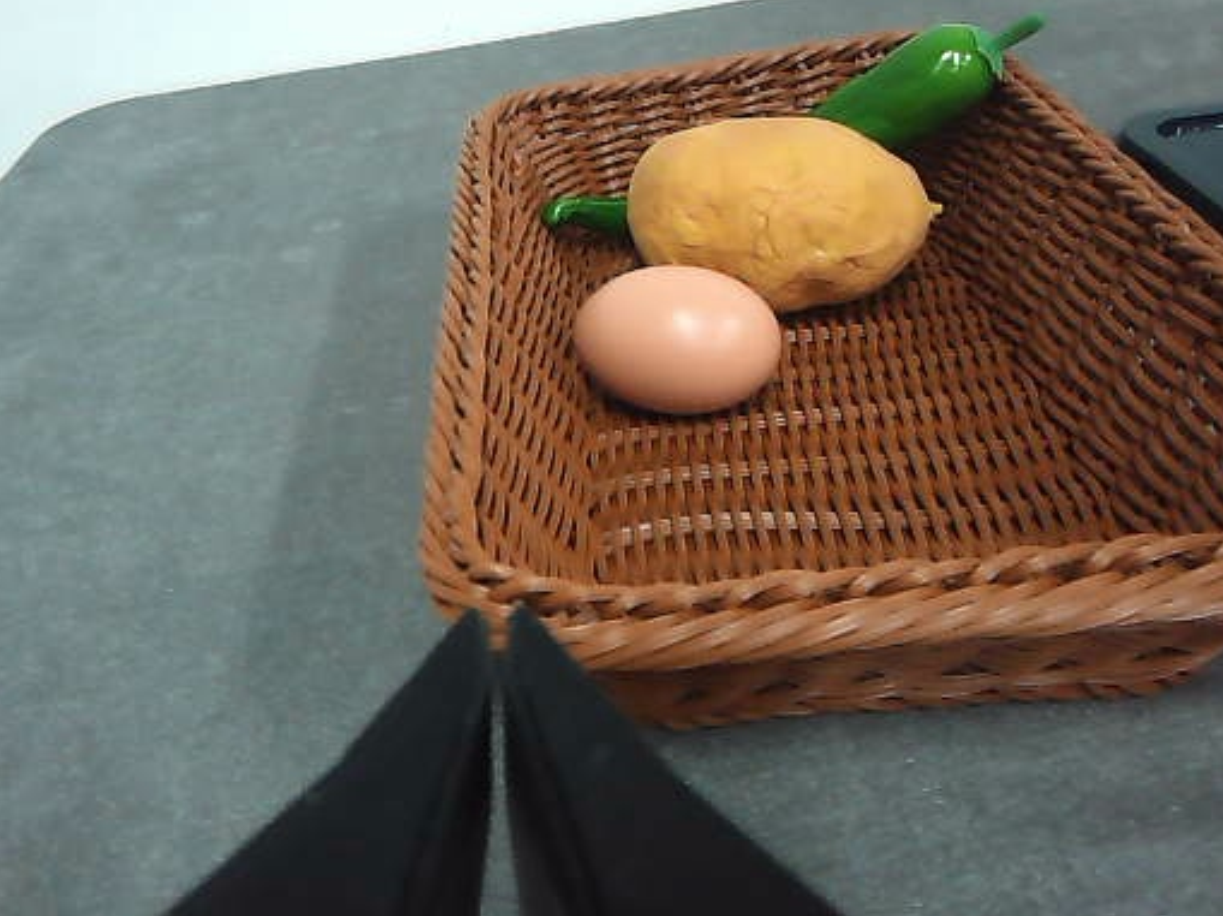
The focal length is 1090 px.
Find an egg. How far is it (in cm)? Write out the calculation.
Pixel: (678, 337)
Endpoints: (575, 340), (782, 340)
Size in the image = 782 − 575 = 207 px
True size ≈ 5.9 cm
Depth = focal length × true size / size in the image = 1090 × 5.9 / 207 = 31.1 cm
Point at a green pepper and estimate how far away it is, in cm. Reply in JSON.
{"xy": [926, 85], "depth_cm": 36.7}
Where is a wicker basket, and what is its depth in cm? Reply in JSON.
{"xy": [842, 643], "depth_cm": 19.2}
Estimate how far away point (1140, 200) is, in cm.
28.8
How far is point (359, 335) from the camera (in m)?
0.421
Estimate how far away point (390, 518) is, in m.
0.327
